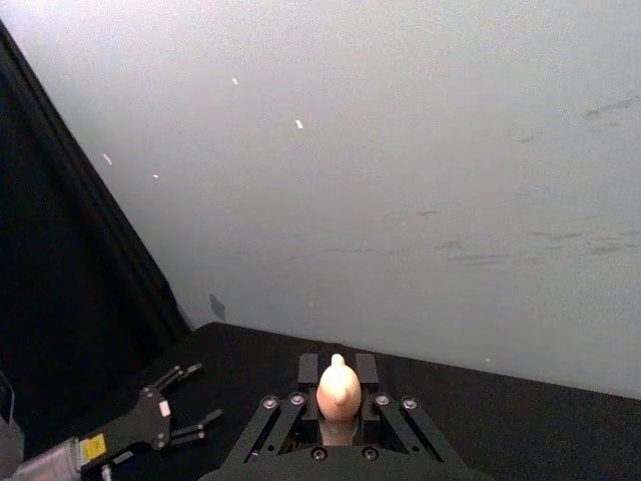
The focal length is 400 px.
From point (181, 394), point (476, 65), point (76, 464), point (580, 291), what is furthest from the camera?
point (181, 394)

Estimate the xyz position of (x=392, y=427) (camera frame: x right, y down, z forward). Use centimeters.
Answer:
(2.3, 5.8, 12.3)

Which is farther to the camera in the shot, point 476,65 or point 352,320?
point 352,320

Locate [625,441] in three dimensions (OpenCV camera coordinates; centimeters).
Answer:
(27.3, 17.9, 34.9)

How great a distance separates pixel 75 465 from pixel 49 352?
612 millimetres

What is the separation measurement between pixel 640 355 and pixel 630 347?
0.035 feet

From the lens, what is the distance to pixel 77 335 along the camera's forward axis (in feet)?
3.06

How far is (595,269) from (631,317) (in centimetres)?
5.5

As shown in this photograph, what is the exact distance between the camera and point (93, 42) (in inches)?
27.48

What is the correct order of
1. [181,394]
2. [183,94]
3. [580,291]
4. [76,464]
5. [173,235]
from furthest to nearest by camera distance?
[173,235] > [181,394] > [183,94] > [76,464] > [580,291]

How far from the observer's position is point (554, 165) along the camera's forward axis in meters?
0.33

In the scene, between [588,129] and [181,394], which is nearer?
[588,129]

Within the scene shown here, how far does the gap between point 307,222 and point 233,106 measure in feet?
0.64

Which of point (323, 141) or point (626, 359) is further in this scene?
point (323, 141)

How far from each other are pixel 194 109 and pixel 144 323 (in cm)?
64.9

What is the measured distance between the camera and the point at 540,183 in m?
0.35

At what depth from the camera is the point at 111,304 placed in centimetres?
99.4

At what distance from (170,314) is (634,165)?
1.03 metres

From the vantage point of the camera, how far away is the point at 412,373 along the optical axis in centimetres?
53.2

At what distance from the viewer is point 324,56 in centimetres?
42.2

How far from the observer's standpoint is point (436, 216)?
43.3cm

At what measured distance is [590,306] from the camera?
0.37 m

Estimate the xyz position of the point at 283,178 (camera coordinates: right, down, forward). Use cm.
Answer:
(-4.9, -8.8, 55.9)
